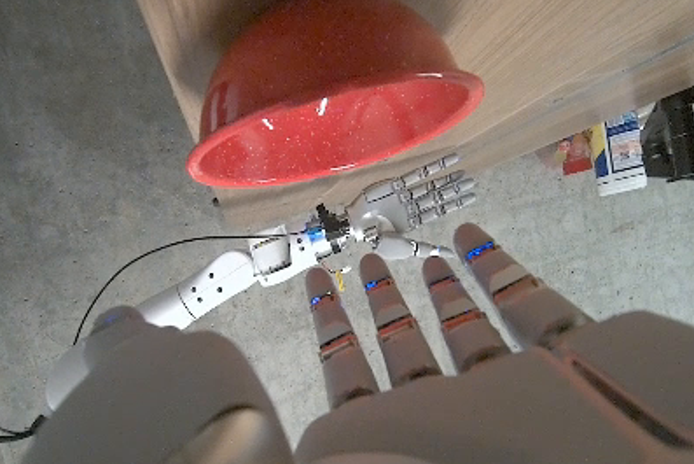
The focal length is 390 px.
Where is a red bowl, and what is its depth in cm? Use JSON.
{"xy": [336, 93], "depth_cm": 14.3}
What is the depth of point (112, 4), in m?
0.956
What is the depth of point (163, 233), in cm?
102.2
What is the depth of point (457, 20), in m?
0.232
